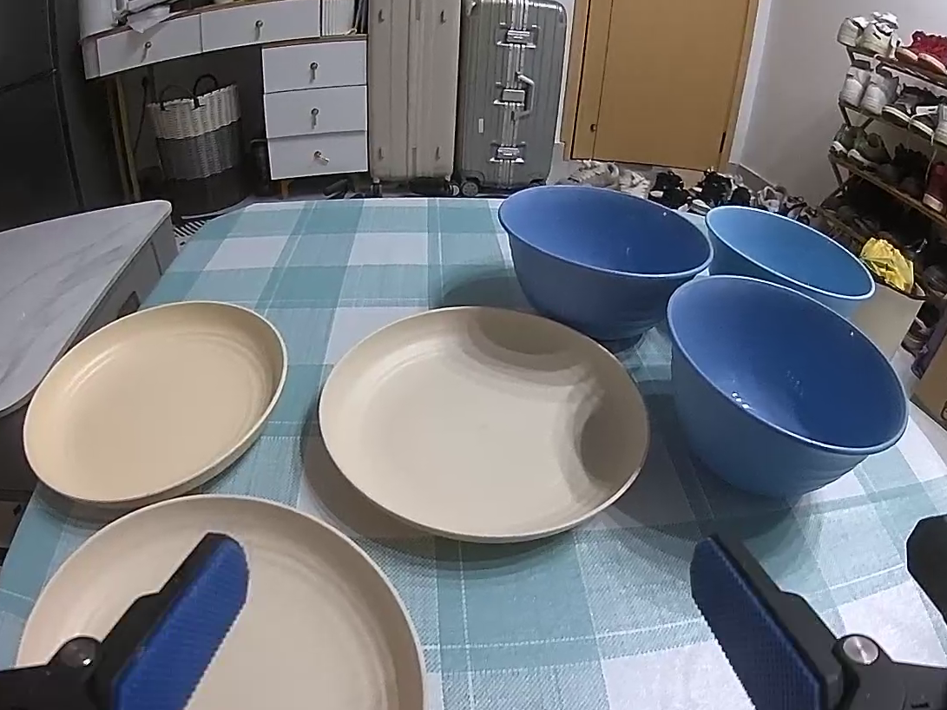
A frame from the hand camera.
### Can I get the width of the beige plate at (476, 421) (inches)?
Best guess: 7.6 inches.

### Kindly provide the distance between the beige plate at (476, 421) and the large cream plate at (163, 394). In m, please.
It comes to 0.221 meters.

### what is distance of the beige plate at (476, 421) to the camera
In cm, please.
Looks like 33.5 centimeters.

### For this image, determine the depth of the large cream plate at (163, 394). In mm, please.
It's roughly 332 millimeters from the lens.

